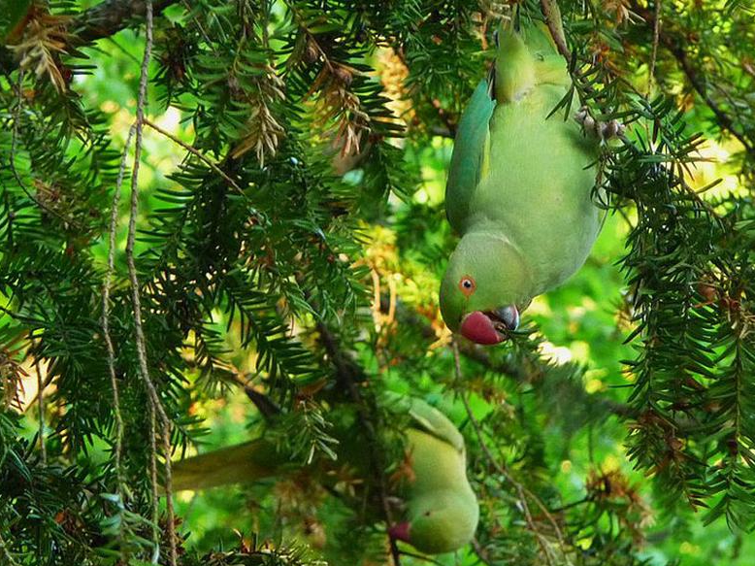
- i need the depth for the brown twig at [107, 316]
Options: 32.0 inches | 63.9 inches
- 32.0 inches
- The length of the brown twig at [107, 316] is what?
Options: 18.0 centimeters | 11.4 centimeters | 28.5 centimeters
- 18.0 centimeters
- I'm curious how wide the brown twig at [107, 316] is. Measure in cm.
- 0.4 centimeters.
